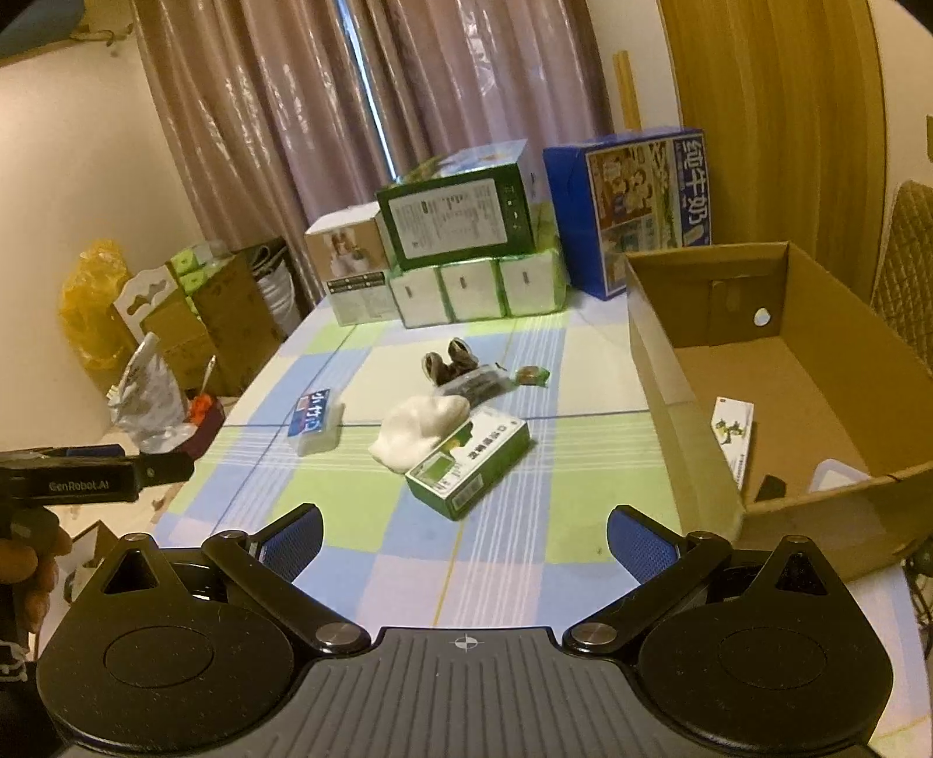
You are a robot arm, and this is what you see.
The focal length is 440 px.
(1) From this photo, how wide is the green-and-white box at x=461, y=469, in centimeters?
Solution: about 6.3 centimeters
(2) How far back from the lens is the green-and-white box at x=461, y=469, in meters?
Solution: about 0.385 meters
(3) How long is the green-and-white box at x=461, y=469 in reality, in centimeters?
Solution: about 11.8 centimeters
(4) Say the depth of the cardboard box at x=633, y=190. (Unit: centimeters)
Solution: about 53.5 centimeters
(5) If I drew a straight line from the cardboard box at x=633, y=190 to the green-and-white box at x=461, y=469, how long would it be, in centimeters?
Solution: about 45.9 centimeters
